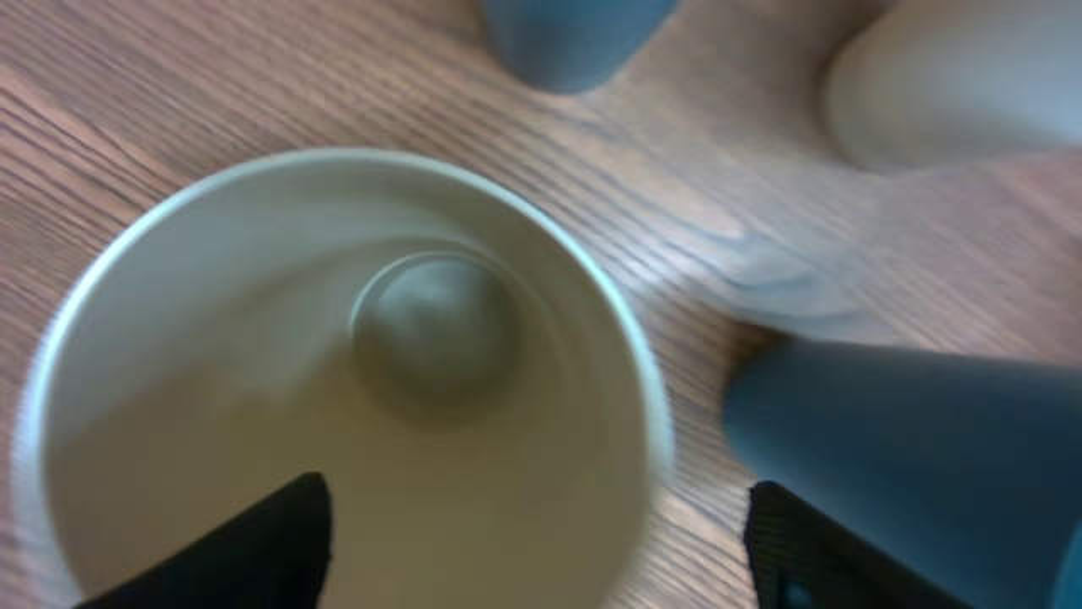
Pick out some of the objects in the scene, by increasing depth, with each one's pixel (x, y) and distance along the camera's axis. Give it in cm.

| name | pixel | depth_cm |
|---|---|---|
| dark blue cup | [964, 471] | 11.7 |
| dark blue cup | [557, 46] | 19.1 |

